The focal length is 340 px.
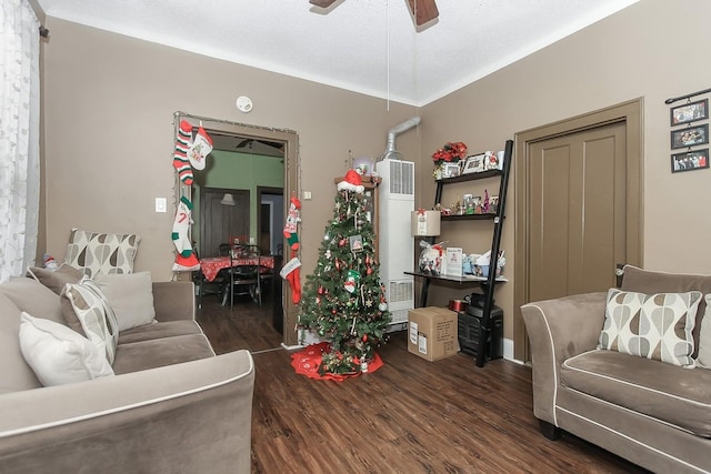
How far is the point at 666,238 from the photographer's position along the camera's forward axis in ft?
7.48

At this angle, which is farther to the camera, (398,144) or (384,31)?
(398,144)

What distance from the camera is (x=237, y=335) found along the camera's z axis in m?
3.98

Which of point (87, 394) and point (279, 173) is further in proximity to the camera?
point (279, 173)

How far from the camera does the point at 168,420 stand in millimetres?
955

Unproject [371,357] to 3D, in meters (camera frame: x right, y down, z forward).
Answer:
(0.14, 1.08, 3.07)

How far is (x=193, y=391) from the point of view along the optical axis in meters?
0.98

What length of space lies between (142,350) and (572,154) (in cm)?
339

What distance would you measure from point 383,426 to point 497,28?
3.14 metres

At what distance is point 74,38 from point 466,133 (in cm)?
357

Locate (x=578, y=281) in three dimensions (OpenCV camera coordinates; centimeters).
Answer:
(185, 37, 285)

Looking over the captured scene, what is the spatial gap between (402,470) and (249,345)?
2356 mm

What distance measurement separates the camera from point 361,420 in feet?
7.17

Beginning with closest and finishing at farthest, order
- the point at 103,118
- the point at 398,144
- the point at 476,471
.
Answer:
the point at 476,471, the point at 103,118, the point at 398,144

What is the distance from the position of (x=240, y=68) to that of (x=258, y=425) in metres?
3.09

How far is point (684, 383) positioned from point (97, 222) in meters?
3.84

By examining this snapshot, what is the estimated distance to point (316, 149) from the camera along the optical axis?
12.2ft

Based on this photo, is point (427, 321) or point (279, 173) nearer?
point (427, 321)

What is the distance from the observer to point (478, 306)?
3.28 metres

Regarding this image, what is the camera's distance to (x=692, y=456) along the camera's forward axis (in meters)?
1.41

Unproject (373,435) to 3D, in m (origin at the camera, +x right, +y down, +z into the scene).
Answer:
(0.11, 1.17, 2.02)

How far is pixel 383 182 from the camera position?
12.6ft

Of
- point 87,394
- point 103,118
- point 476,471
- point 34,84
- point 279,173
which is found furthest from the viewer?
point 279,173
